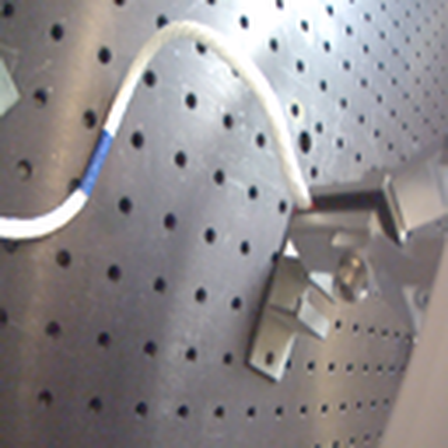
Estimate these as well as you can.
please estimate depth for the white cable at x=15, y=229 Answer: around 13.4 cm
